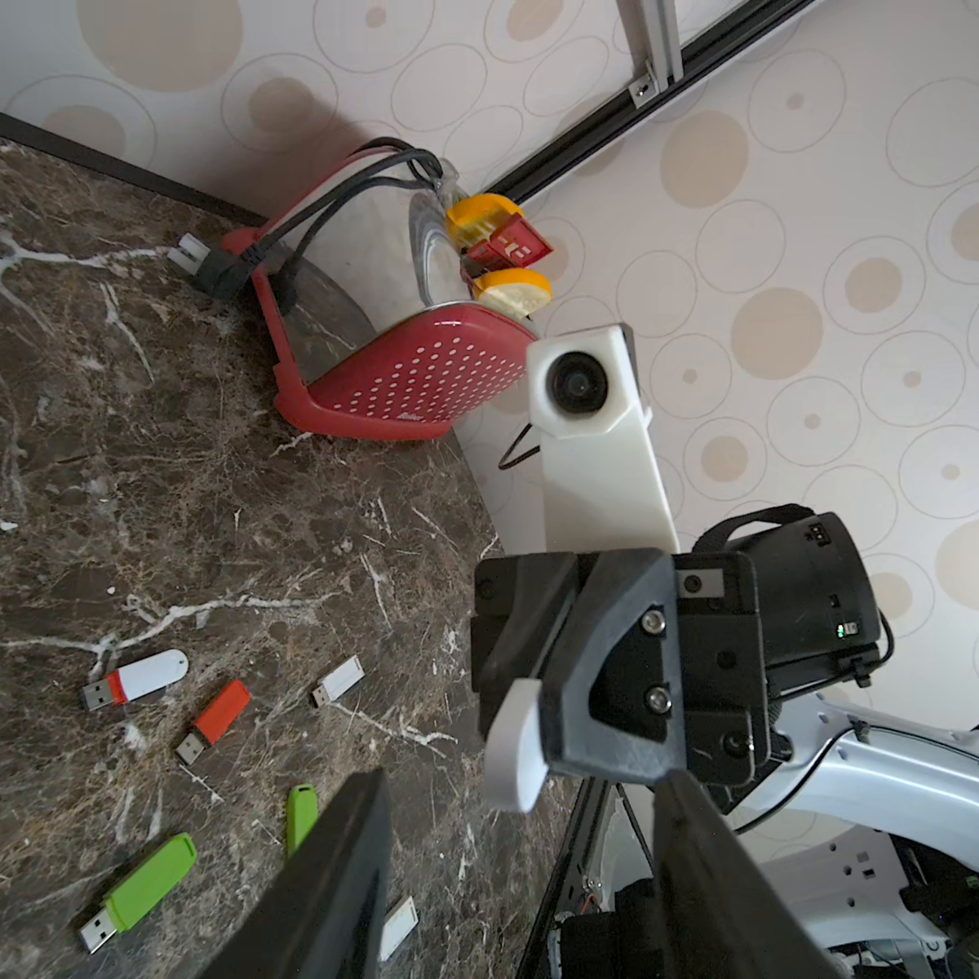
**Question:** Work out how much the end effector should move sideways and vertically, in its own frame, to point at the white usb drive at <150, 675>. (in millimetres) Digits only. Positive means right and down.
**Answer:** (-205, 137)

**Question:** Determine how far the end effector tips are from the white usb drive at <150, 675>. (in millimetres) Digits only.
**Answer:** 299

